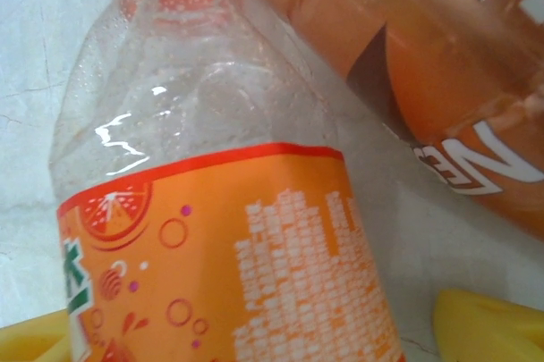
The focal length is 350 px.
horizontal and vertical fingertip correction for the orange-label bottle seen at (221, 267) ... Left 1.0 cm, up 4.0 cm
